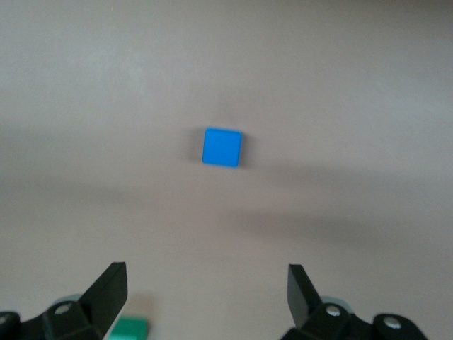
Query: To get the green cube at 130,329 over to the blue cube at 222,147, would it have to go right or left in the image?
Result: right
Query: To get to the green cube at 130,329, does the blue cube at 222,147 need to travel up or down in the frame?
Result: down
